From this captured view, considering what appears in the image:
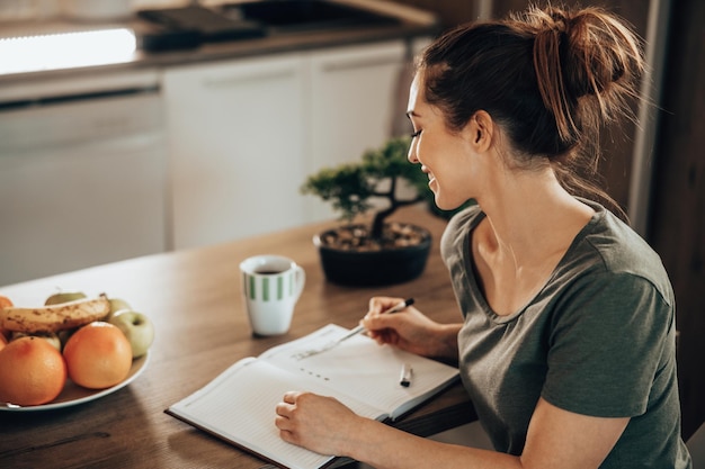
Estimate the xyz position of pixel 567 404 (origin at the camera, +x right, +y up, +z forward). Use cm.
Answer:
(27, -21, 120)

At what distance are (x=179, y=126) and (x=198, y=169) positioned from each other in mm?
177

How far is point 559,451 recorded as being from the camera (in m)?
1.20

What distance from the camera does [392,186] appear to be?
1866 mm

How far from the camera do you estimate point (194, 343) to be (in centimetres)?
158

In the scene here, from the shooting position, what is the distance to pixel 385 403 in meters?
1.38

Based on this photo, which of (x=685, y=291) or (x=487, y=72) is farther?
(x=685, y=291)

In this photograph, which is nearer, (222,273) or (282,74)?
(222,273)

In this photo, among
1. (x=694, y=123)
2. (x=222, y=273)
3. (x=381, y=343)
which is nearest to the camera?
(x=381, y=343)

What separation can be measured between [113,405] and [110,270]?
539mm

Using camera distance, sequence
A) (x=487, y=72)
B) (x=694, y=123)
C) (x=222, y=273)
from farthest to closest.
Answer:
(x=694, y=123) → (x=222, y=273) → (x=487, y=72)

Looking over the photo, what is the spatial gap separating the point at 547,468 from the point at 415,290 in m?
0.63

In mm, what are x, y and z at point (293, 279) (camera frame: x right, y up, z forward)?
(-99, -75, 1612)

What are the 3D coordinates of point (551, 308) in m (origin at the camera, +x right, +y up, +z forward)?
(0.26, -0.10, 1.27)

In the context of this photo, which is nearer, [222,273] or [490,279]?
[490,279]

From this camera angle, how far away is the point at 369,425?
1.27 meters

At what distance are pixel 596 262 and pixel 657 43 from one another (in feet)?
4.91

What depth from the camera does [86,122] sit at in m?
3.07

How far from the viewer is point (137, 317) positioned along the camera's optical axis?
4.89ft

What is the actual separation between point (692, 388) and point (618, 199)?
0.58m

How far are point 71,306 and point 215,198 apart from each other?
6.75ft

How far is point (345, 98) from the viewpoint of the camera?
362 cm

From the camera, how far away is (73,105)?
9.93 feet
